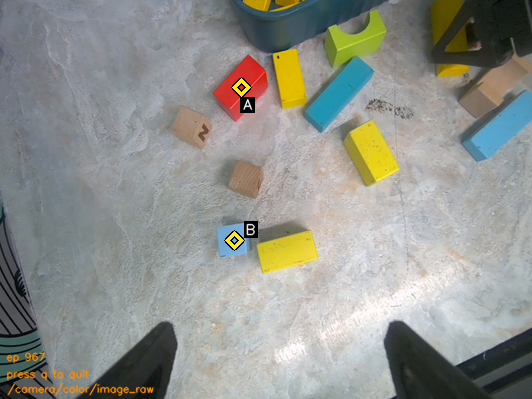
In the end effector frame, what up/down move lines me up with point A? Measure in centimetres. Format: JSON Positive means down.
{"down_cm": -7.9}

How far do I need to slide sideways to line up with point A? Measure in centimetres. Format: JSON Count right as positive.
{"right_cm": -4.3}

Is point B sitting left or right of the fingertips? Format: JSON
{"estimate": "left"}

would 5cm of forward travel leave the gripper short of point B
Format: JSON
{"estimate": true}

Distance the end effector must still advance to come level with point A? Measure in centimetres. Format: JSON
{"estimate_cm": 21.0}

